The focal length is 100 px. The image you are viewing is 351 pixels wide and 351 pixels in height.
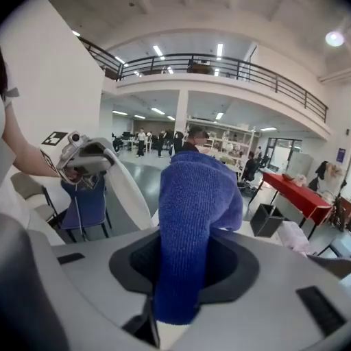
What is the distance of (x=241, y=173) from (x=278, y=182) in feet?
5.428

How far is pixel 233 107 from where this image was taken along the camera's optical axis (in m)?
3.133

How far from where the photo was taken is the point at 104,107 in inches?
149.50

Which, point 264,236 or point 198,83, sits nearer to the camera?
point 264,236

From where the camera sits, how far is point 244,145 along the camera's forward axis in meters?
2.471

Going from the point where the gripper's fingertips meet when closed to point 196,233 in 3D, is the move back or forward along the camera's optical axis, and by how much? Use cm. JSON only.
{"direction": "back", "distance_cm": 3.1}

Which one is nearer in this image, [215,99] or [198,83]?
[198,83]

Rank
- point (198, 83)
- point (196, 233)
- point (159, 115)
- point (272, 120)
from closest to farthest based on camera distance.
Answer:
point (196, 233) < point (198, 83) < point (272, 120) < point (159, 115)

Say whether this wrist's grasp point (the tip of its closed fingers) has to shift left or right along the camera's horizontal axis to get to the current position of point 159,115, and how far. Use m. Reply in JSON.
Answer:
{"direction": "left", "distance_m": 0.952}

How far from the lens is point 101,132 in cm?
404.8

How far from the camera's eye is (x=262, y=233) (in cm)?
31.7

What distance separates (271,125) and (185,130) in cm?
443.0

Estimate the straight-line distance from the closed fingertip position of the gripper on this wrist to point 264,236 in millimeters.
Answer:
489

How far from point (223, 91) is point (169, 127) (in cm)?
409.2

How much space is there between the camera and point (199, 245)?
0.247ft

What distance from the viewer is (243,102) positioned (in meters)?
2.364

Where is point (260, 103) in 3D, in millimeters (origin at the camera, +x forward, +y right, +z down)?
(1929, 2256, -1996)

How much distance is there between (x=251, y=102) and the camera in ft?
6.716

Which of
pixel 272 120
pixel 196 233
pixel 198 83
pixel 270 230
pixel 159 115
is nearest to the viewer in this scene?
pixel 196 233

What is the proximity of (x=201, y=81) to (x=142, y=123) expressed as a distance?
196.87 inches

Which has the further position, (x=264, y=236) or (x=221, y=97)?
(x=221, y=97)

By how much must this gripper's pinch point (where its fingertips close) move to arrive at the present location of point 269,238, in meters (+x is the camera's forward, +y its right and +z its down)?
(0.204, 0.407, 0.230)

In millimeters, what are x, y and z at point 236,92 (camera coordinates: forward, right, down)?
(2022, 1559, -2230)

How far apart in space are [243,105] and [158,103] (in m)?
3.778

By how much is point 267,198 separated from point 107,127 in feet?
22.188

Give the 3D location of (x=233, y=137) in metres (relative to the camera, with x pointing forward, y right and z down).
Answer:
(2.623, 1.684, -1.095)

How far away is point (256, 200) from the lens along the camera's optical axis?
2007 mm
